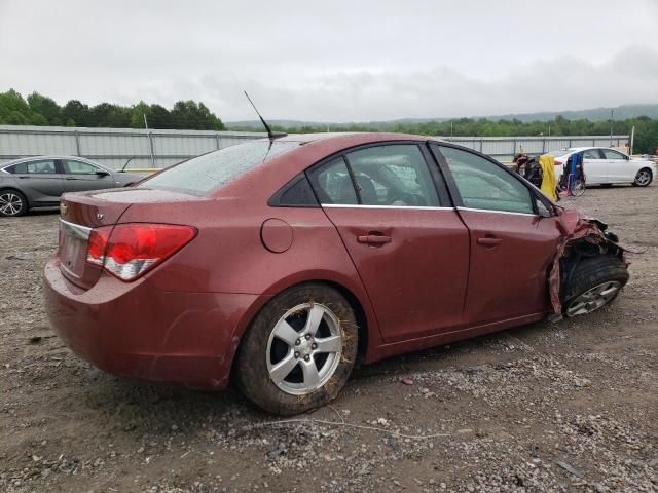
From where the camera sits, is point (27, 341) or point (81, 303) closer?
point (81, 303)

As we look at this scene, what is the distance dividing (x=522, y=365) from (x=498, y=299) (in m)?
0.45

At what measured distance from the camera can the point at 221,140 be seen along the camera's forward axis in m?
24.2

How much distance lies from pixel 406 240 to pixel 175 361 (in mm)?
1409

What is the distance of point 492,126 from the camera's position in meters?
35.4

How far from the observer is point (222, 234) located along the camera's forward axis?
2535 mm

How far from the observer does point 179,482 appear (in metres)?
2.35

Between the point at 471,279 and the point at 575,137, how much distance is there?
1169 inches

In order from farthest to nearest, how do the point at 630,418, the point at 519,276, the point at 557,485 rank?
the point at 519,276 > the point at 630,418 > the point at 557,485

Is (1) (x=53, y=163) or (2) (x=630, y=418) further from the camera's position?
(1) (x=53, y=163)

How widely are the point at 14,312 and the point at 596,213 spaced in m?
11.3

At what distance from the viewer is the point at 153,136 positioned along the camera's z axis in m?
22.5

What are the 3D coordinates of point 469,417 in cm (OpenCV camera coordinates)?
(74, 91, 291)

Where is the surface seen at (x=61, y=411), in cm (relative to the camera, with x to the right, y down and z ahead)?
(-144, 89, 295)

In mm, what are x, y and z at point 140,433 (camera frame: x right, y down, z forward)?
(-938, 933, 2727)

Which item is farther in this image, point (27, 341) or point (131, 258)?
point (27, 341)

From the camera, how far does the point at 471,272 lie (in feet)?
11.3

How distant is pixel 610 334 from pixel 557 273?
0.67 m

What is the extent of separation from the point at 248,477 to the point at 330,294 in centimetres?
95

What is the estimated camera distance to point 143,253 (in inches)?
95.5

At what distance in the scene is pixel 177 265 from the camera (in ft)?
8.00

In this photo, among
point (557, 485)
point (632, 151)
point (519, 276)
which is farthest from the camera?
point (632, 151)

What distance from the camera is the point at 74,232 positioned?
9.15ft
